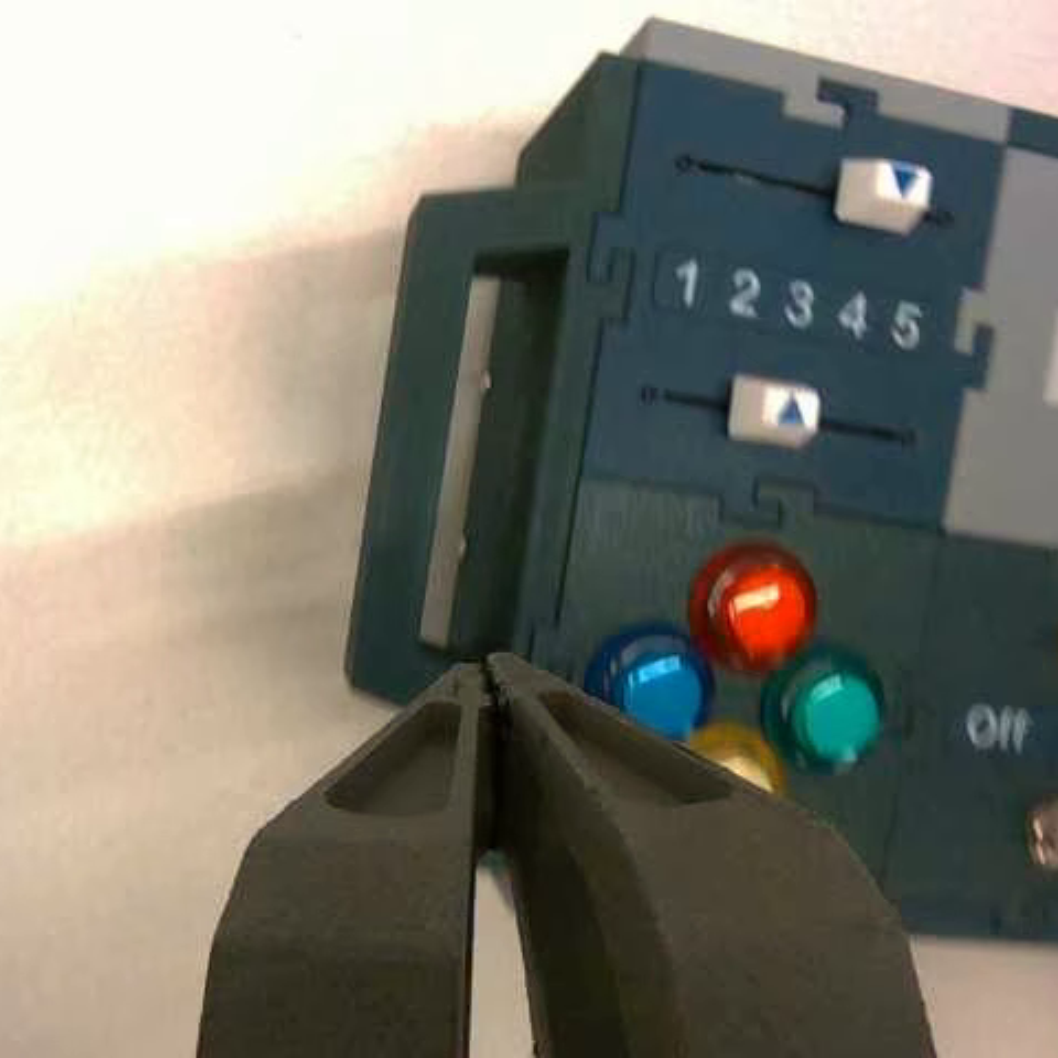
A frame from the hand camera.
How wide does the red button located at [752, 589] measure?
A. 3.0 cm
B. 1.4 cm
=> A
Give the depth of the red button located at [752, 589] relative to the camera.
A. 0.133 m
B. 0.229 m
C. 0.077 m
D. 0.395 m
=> B
